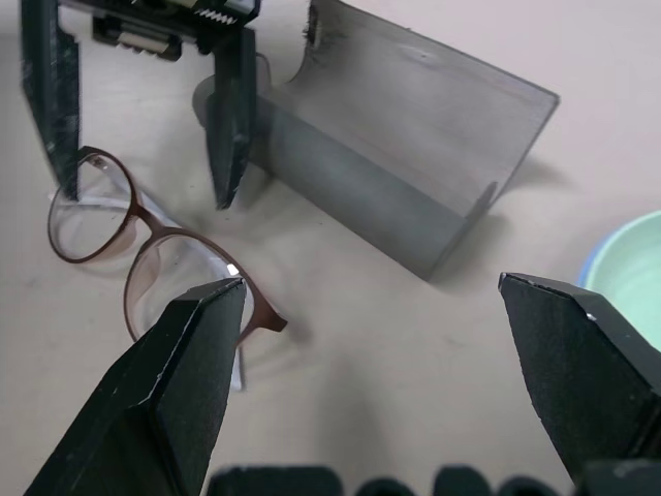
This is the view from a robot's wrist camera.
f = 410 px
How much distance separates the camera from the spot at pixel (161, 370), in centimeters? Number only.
4.6
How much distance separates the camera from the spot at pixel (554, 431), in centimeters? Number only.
6.0
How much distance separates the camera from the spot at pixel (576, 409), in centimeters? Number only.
5.5
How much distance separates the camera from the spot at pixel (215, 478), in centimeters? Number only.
5.2
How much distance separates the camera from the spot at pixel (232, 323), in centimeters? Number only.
6.8
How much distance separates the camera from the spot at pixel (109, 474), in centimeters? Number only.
4.0
